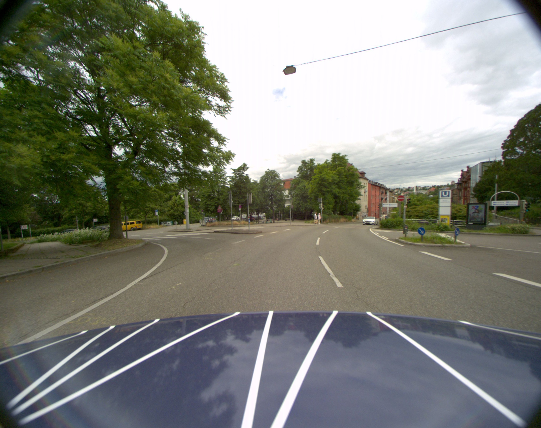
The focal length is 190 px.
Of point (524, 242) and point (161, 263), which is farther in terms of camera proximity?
point (524, 242)

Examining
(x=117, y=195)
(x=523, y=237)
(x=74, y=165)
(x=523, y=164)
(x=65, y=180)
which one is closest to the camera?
(x=74, y=165)

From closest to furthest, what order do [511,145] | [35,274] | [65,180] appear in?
[35,274]
[65,180]
[511,145]

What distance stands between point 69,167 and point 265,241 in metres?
8.88

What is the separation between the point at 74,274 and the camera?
18.0ft

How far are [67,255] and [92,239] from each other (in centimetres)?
869

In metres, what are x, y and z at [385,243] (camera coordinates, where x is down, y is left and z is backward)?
(1.52, -6.36, -10.58)

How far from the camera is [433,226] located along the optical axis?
18.1 meters

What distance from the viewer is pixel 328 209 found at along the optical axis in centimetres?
3035

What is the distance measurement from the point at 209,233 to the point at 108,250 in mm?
9448

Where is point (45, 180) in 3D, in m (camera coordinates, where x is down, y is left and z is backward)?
(-1.19, 7.50, -6.30)

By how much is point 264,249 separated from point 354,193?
30854 millimetres

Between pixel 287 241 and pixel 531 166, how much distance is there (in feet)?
140

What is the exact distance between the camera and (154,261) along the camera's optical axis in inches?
273

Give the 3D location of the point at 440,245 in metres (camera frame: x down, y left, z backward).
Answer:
(1.44, -8.28, -9.30)

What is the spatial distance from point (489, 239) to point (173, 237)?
76.2ft

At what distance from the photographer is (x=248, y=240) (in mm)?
12121

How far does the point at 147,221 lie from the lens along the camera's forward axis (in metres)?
45.5

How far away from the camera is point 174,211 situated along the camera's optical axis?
49.2m

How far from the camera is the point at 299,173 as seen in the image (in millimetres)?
51142

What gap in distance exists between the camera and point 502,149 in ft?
113

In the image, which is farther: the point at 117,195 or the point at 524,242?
the point at 524,242
